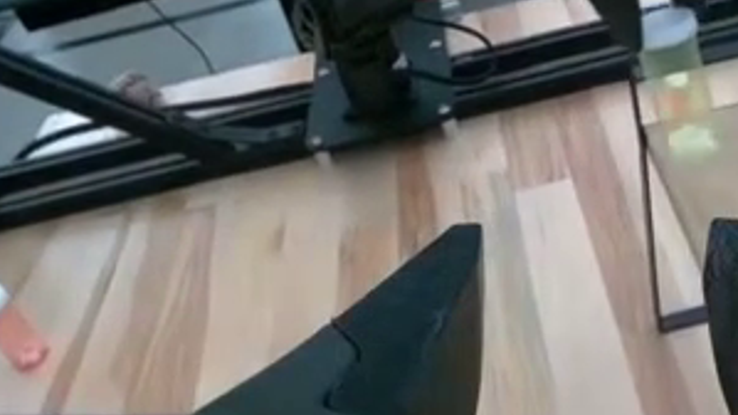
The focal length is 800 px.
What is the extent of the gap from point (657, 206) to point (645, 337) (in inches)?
4.31

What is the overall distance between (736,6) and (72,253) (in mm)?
591

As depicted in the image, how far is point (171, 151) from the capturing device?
69.3cm

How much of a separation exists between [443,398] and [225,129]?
639mm

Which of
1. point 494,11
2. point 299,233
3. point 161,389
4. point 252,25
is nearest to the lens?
point 161,389

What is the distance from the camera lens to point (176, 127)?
26.80 inches

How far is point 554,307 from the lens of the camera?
0.493 meters

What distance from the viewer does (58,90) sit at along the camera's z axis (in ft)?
2.171

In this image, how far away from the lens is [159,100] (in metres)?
0.830

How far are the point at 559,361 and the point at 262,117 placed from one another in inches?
15.01

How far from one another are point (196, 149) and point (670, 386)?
428mm

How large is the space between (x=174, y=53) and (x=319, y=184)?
1800mm

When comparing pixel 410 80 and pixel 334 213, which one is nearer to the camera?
pixel 334 213

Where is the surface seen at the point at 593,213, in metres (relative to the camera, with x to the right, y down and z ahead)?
(0.156, 0.005, 0.540)

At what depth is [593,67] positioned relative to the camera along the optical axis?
2.095ft

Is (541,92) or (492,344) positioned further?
(541,92)

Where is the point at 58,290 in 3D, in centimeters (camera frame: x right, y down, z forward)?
(-22.9, 5.9, 66.5)

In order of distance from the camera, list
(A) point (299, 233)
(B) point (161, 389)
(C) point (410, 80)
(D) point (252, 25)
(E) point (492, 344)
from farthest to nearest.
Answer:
1. (D) point (252, 25)
2. (C) point (410, 80)
3. (A) point (299, 233)
4. (B) point (161, 389)
5. (E) point (492, 344)

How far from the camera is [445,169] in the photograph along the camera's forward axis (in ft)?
2.060

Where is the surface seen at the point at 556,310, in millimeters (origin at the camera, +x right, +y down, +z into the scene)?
(117, 63, 491)

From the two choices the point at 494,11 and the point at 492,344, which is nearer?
the point at 492,344

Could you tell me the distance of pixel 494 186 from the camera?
594 millimetres

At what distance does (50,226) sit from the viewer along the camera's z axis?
737 mm
